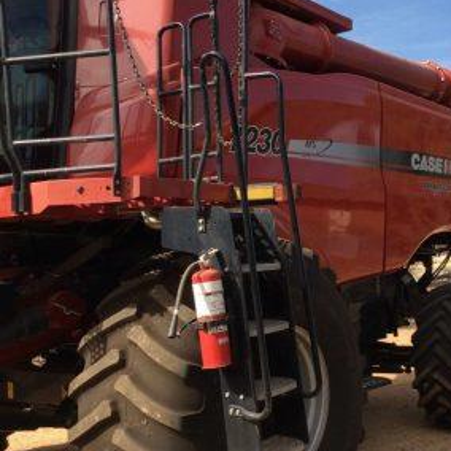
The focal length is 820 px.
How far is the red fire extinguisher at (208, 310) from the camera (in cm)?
306.4
